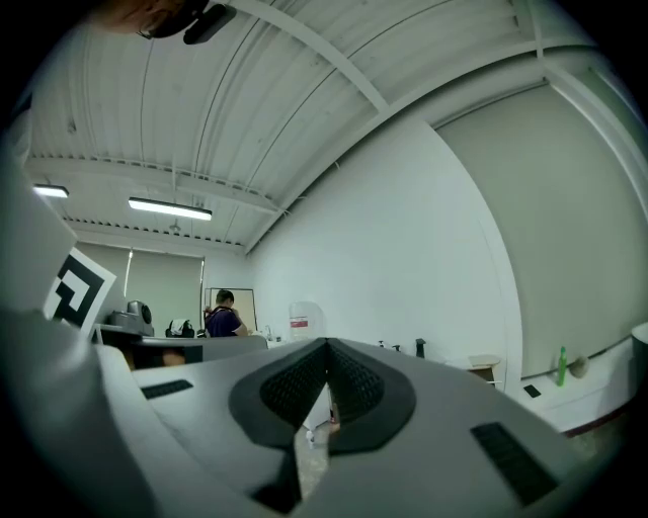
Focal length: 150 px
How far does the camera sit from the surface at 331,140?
Approx. 1431 millimeters
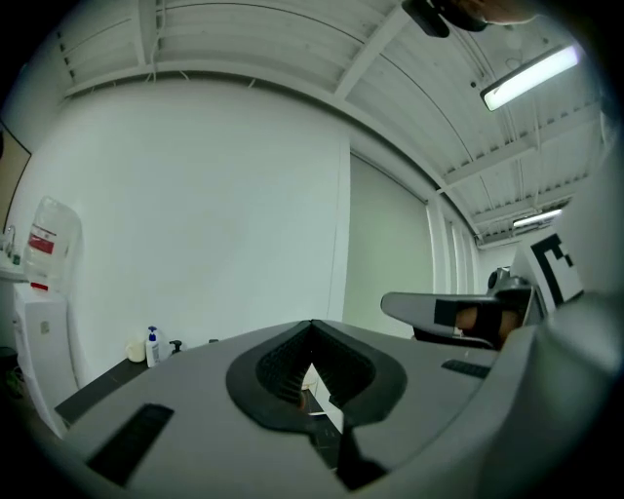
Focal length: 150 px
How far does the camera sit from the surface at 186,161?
Approx. 571 millimeters
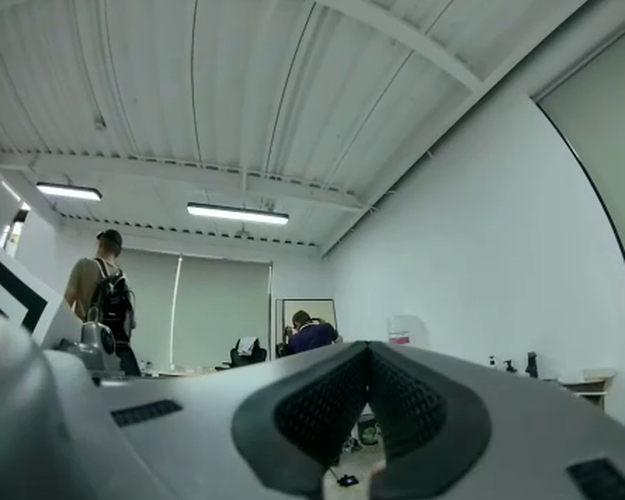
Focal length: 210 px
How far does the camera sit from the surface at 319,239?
Approx. 4202 millimeters
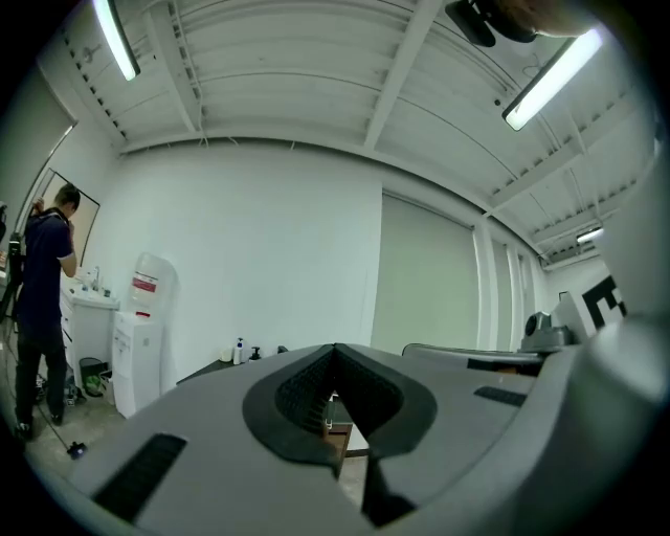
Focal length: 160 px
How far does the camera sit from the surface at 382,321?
Approx. 1276 millimeters
